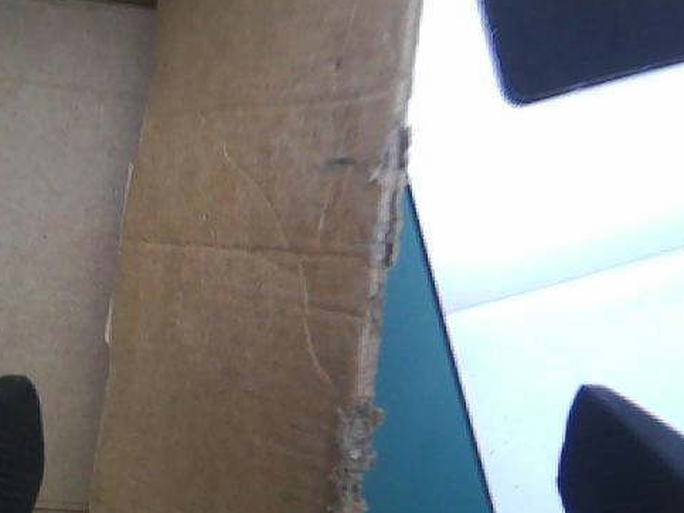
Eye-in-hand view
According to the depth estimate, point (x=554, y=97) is 0.27m from the camera.
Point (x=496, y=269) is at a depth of 0.27m.
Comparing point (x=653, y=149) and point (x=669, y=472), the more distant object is point (x=653, y=149).
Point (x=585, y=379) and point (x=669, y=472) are 0.18m apart.
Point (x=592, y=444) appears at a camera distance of 0.11m.
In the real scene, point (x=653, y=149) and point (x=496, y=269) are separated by 0.08m, point to point.
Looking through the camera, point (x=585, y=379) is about 0.27m away.
